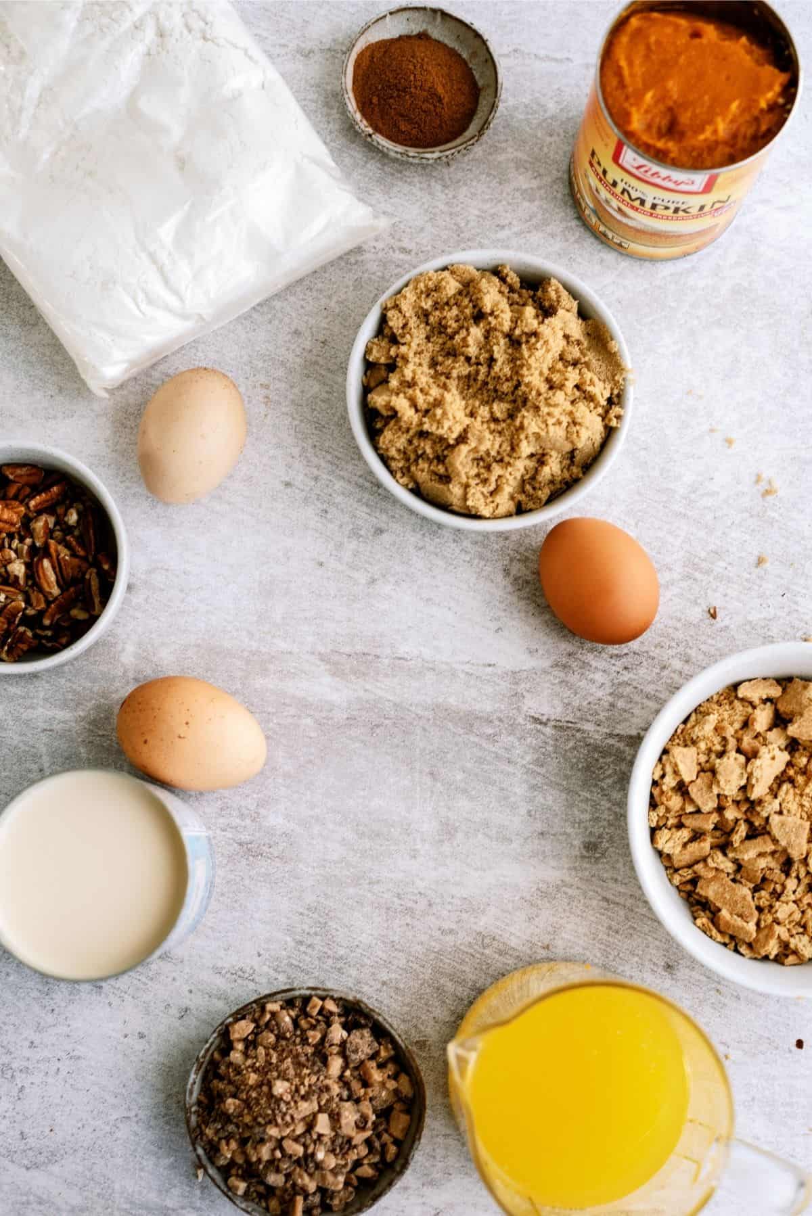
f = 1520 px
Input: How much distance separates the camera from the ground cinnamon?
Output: 61.9 cm.
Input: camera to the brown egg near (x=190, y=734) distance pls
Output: 57.6 cm.
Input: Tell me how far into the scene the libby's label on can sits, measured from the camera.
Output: 56.2 cm.
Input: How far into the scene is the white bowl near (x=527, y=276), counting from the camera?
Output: 60.3 cm.
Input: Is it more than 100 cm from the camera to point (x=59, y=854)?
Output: No.
